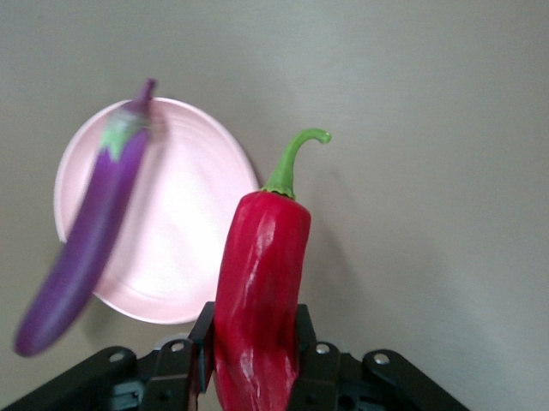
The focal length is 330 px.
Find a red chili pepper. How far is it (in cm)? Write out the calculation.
Pixel: (262, 263)
Edges: (222, 262), (300, 273)
Size in the image = sqrt((300 - 222)^2 + (273 - 262)^2) = 79 px
Actual size ≈ 3.4 cm
Depth = focal length * actual size / size in the image = 330 * 3.4 / 79 = 14.2 cm
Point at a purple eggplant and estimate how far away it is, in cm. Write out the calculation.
Pixel: (62, 299)
Edges: (38, 353), (154, 81)
Size in the image = sqrt((154 - 38)^2 + (353 - 81)^2) = 296 px
Actual size ≈ 24.5 cm
Depth = focal length * actual size / size in the image = 330 * 24.5 / 296 = 27.3 cm
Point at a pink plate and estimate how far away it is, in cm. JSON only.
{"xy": [159, 278], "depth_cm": 31.2}
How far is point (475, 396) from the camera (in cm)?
27.0
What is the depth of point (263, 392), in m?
0.131
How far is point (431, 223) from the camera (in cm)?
26.3
